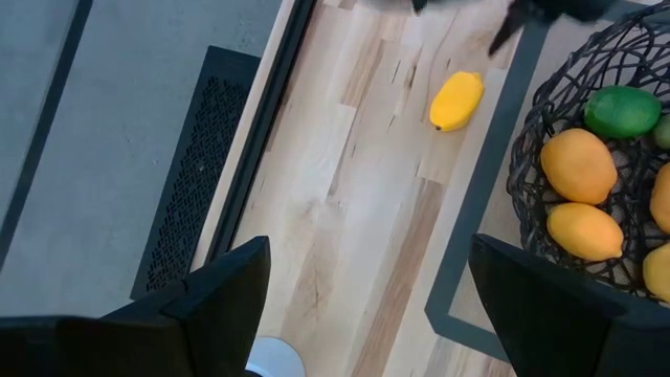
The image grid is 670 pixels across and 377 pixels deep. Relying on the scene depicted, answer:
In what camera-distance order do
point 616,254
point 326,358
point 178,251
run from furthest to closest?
1. point 178,251
2. point 326,358
3. point 616,254

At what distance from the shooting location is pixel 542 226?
356 mm

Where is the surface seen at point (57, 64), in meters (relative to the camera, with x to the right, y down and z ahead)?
(-1.276, -0.580, 1.521)

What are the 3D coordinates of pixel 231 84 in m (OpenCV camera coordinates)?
(-0.231, -0.234, 0.732)

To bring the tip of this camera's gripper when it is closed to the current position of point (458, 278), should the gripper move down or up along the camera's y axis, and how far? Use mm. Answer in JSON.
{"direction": "down", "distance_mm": 79}

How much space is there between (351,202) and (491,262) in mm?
320

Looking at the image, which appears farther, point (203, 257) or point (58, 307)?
point (58, 307)

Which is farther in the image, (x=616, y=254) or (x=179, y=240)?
(x=179, y=240)

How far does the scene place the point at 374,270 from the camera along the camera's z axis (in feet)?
1.319

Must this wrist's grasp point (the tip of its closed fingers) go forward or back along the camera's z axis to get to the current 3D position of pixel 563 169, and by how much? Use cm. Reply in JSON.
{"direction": "forward", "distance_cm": 21.4}

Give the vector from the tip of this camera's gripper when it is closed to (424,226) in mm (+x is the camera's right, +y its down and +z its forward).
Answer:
(90, 21, 286)

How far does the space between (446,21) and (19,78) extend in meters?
1.996

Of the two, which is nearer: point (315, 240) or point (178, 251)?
point (315, 240)

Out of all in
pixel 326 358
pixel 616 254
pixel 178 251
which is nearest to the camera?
pixel 616 254

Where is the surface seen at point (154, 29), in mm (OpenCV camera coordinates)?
(-790, -697, 1441)

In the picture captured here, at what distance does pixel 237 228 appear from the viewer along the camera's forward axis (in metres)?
0.432

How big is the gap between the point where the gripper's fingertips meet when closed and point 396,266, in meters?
0.302

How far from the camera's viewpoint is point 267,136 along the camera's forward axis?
43.3cm

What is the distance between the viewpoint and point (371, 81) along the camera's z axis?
0.417m

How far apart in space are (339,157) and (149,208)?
4.070 feet

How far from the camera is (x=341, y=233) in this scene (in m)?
0.411

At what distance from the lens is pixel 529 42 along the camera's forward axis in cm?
38.9

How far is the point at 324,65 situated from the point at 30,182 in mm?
1743

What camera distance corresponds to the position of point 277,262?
0.422 meters

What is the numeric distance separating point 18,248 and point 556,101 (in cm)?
204.2

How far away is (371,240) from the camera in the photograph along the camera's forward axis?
0.405m

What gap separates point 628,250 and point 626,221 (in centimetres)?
3.1
